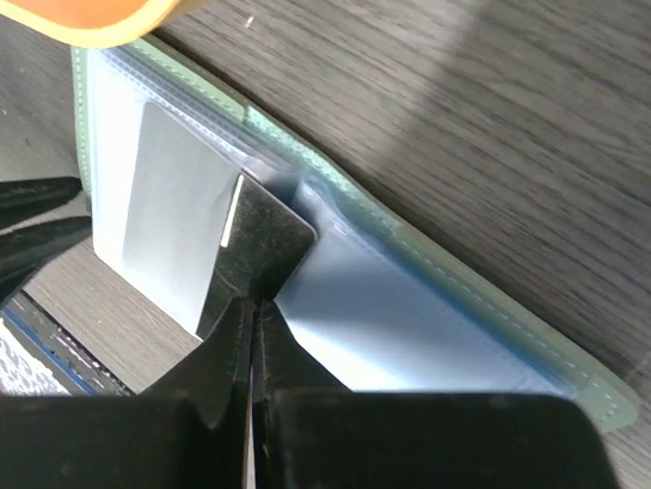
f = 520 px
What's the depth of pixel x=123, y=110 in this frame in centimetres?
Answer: 13.7
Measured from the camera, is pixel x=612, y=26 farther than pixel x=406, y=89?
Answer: No
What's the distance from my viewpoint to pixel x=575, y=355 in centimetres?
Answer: 11.0
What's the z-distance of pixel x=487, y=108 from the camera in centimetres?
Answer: 9.2
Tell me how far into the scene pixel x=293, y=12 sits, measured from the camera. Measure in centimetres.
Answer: 10.1
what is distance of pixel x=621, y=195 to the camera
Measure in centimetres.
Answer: 8.9
